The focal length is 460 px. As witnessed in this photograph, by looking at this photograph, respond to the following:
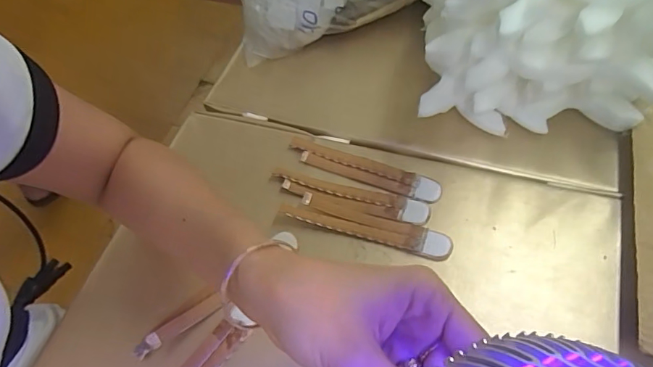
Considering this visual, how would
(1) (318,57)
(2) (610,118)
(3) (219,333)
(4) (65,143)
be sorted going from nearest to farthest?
1. (4) (65,143)
2. (3) (219,333)
3. (2) (610,118)
4. (1) (318,57)

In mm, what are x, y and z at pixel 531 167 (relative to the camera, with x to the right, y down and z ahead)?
(203, -15, 432)

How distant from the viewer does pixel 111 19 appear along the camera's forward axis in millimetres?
1737

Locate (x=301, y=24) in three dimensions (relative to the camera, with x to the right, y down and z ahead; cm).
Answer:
(-2.5, -17.4, 51.2)

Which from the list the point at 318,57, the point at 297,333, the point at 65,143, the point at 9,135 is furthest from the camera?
the point at 318,57

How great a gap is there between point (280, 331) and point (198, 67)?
1.556 m

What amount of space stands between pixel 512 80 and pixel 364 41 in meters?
0.196

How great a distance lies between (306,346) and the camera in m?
0.200

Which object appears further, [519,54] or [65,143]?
[519,54]

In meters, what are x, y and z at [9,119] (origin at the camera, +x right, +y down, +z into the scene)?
(-0.171, -0.034, 0.266)

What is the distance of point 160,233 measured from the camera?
1.024ft

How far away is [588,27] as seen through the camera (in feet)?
1.151

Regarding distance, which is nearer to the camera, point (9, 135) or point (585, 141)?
point (9, 135)

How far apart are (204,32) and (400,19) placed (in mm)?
1261

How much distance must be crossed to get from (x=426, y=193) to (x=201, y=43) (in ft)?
4.645

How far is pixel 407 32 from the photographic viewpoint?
53.6 cm

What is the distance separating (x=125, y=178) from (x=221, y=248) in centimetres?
11.7

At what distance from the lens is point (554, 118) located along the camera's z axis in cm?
45.3

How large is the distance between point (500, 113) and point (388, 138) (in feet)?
0.379

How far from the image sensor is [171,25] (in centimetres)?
168.8

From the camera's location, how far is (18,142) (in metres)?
0.276

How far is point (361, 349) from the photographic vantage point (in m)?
0.192

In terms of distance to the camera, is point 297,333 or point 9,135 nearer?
point 297,333
